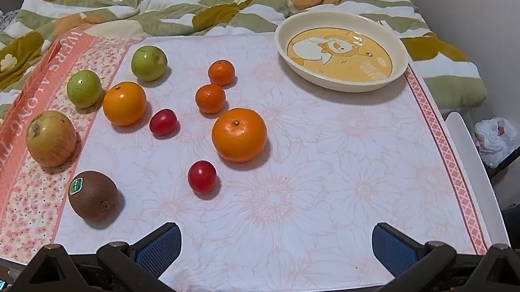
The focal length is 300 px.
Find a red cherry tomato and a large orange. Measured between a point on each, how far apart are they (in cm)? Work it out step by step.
Red cherry tomato: at (201, 176), depth: about 28.5 cm
Large orange: at (238, 135), depth: about 29.7 cm
Offset across the image: about 5.3 cm
Depth offset = 29.7 - 28.5 = 1.2 cm
Distance = sqrt(offset across the image^2 + depth offset^2) = sqrt(5.3^2 + 1.2^2) = 5.4 cm
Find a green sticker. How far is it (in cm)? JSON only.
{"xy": [76, 185], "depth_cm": 25.5}
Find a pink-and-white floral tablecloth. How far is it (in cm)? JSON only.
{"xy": [310, 189], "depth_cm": 30.6}
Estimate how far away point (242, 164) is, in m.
0.322
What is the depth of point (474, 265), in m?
0.073
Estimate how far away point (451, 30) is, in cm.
93.1
